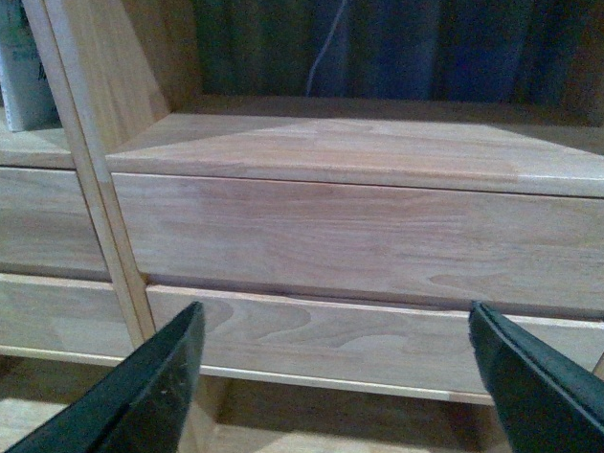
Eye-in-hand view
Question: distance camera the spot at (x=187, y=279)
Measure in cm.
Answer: 47.0 cm

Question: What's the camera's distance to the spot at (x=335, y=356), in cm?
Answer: 49.8 cm

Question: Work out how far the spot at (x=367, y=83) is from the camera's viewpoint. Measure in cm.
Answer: 71.5 cm

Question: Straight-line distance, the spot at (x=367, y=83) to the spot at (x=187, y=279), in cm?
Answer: 49.0 cm

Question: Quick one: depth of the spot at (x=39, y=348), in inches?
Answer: 22.6 in

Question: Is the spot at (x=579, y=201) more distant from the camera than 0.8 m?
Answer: no

